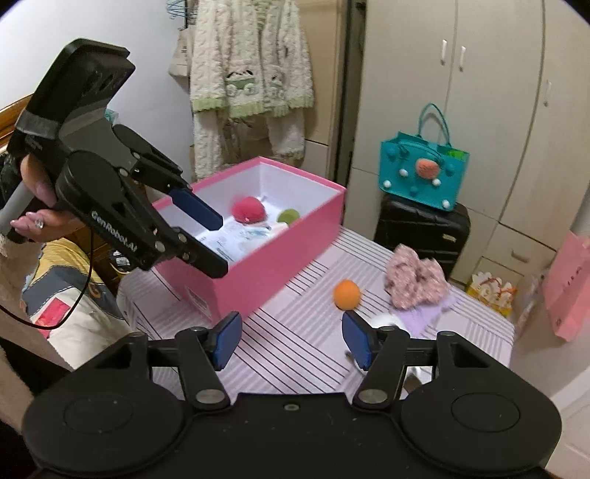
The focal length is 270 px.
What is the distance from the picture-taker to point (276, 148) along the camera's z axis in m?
1.321

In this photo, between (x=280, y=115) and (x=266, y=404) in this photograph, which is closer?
(x=266, y=404)

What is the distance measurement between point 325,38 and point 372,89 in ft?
1.203

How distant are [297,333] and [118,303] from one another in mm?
299

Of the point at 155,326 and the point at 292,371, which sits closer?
the point at 292,371

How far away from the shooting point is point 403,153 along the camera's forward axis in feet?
2.712

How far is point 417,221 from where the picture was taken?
89.8 centimetres

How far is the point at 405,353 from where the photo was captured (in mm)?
79

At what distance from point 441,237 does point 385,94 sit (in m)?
0.591

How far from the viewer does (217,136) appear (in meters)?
1.017

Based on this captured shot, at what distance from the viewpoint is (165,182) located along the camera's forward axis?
21.2 cm

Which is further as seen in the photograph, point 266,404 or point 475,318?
point 475,318

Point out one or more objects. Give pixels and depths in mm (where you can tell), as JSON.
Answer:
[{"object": "orange ball", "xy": [346, 293], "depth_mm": 376}, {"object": "plush toy", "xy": [387, 320]}]

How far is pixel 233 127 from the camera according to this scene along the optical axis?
58.69 inches

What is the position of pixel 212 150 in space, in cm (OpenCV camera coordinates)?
(-32.0, -43.1, 103.5)

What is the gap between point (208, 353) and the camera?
95 mm

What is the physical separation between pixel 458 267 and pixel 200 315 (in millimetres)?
1193

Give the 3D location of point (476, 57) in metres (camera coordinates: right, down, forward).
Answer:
(0.660, -0.703, 0.607)
